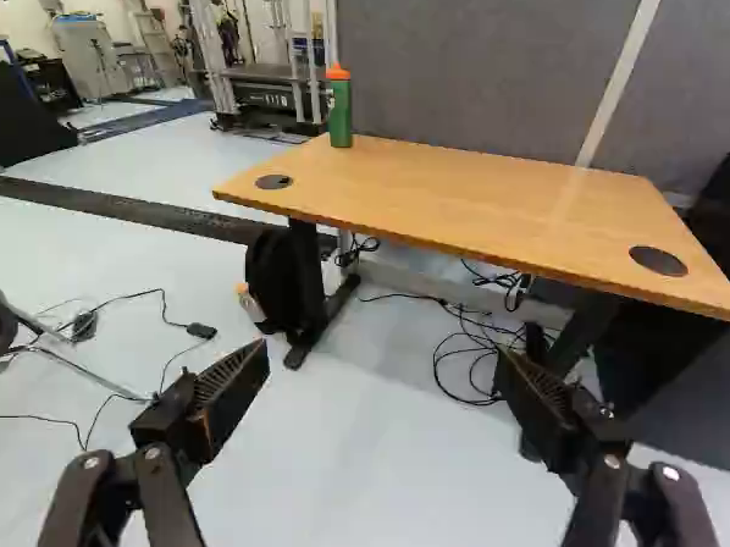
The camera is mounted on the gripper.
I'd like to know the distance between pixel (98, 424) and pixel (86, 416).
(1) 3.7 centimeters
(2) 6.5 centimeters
(2) 6.5 centimeters
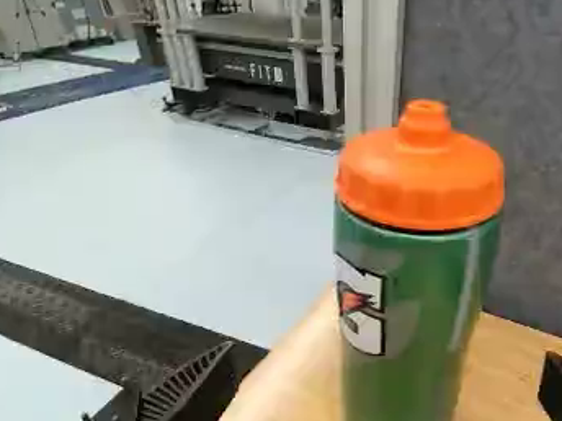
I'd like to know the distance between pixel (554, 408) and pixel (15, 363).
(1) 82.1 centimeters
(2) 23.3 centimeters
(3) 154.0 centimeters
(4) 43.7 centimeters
(3) 154.0 centimeters
